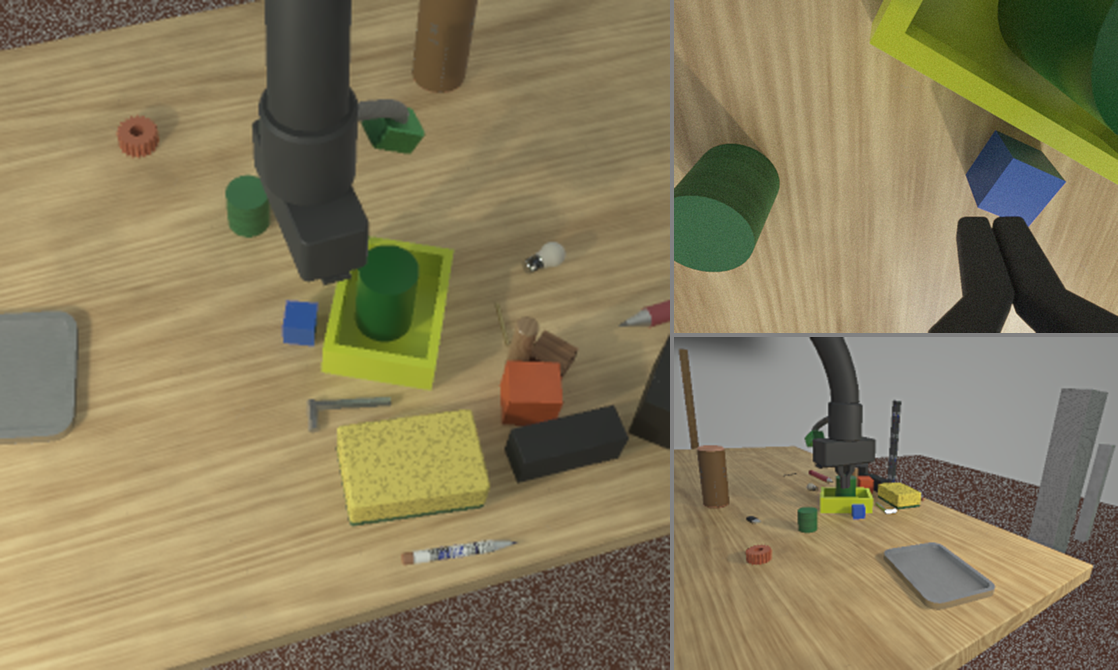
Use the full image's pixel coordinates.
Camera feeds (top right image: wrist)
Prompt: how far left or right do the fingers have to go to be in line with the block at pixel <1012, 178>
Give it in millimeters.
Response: Right: 20mm.

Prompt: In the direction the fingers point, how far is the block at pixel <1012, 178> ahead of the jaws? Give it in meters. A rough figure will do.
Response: Approximately 0.04m.

